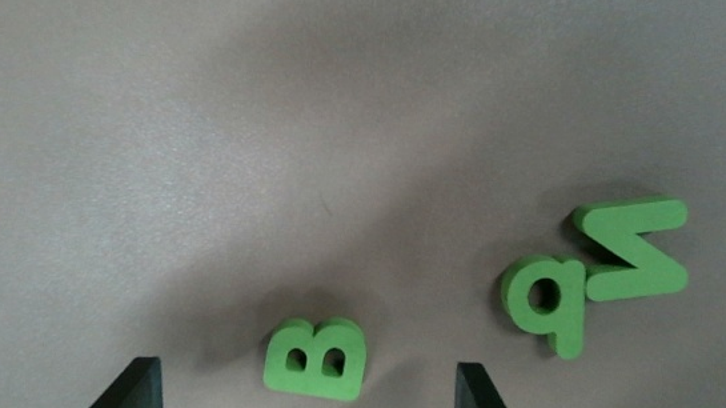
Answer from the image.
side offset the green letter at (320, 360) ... right: 0.4 cm
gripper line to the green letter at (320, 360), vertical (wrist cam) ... up: 0.9 cm
